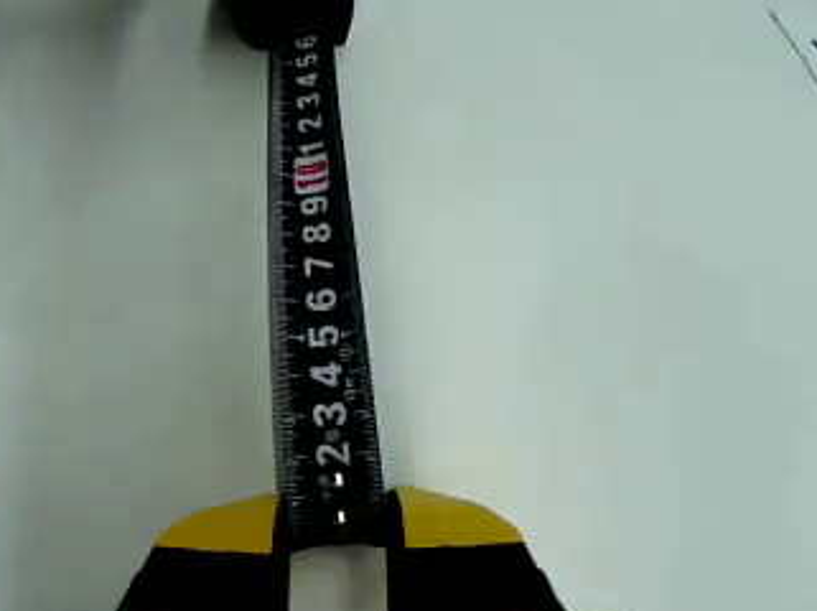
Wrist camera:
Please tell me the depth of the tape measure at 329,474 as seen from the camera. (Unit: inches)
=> 4.4 inches
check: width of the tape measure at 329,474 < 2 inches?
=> Yes
